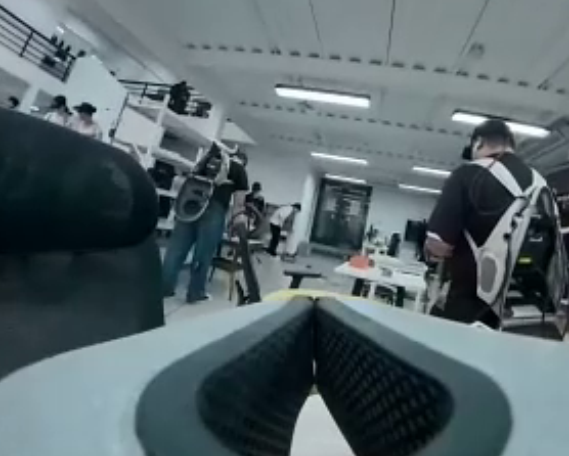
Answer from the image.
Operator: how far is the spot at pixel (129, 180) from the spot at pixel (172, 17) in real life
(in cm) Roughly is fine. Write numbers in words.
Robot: three hundred forty-two centimetres
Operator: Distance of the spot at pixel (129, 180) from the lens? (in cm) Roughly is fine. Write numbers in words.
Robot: forty-nine centimetres
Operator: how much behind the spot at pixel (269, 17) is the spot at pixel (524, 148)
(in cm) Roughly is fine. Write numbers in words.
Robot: one hundred twenty-six centimetres
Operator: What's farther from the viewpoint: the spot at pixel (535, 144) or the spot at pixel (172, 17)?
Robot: the spot at pixel (535, 144)
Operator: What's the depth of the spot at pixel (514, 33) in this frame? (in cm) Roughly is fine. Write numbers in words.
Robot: one hundred eighty-seven centimetres
